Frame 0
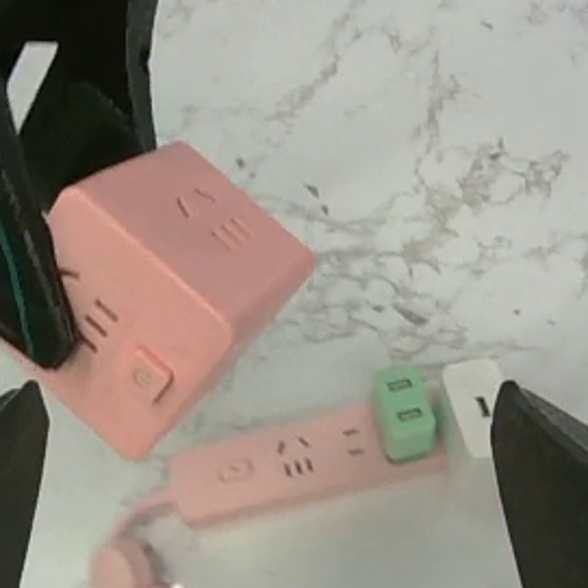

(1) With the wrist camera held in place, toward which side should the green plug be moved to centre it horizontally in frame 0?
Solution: left
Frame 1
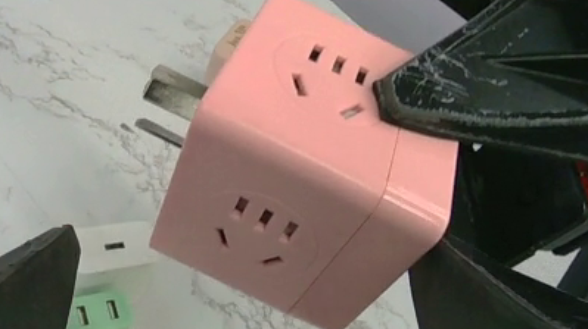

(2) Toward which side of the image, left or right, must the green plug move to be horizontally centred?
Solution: right
